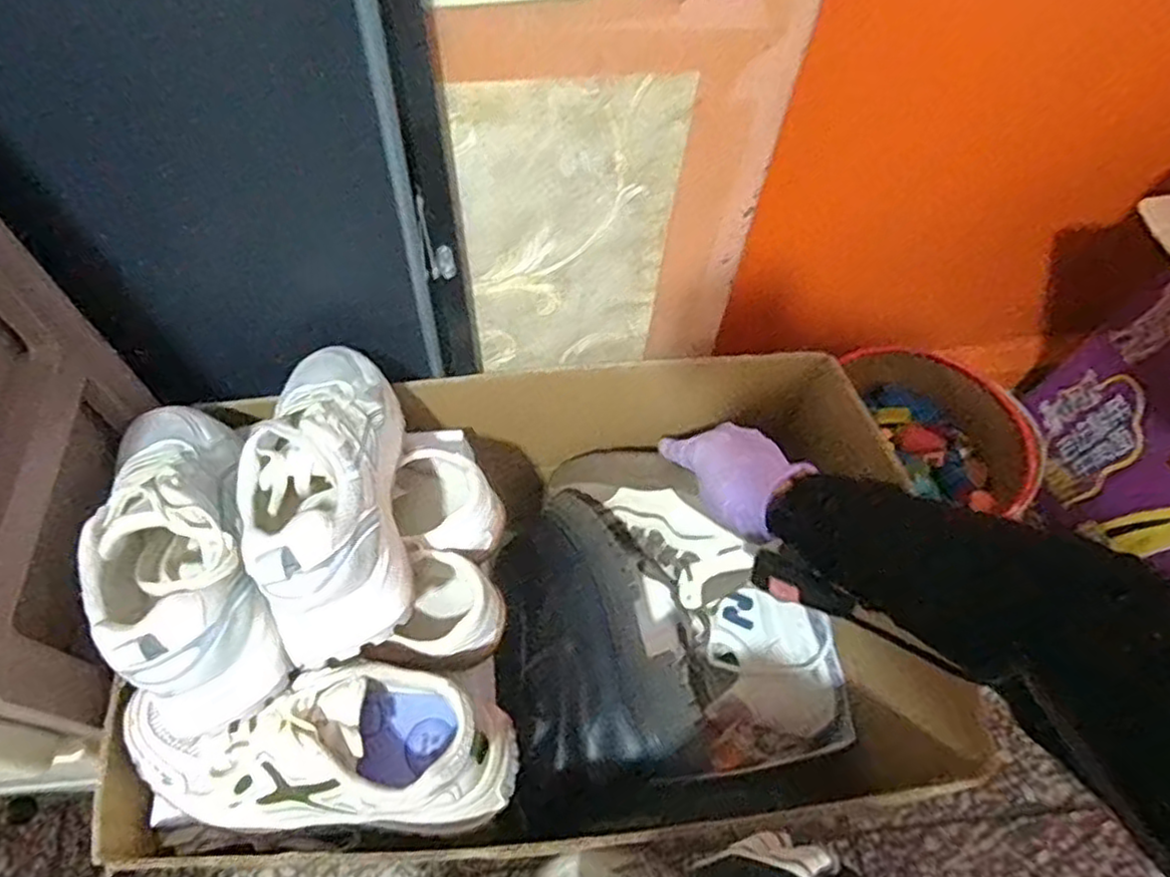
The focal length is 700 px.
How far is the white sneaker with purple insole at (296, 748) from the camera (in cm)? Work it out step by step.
Edges: (125, 746), (518, 751)
Actual span across the view ~ 25.1 cm
Span in pixels = sqrt((518 - 125)**2 + (751 - 746)**2) = 393 px
Distance from the camera = focal length * actual span / span in pixels = 700 * 25.1 / 393 = 44.7 cm
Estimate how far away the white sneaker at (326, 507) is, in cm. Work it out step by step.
Edges: (320, 348), (338, 661)
Actual span across the view ~ 21.1 cm
Span in pixels = sqrt((338 - 320)**2 + (661 - 348)**2) = 314 px
Distance from the camera = focal length * actual span / span in pixels = 700 * 21.1 / 314 = 47.0 cm
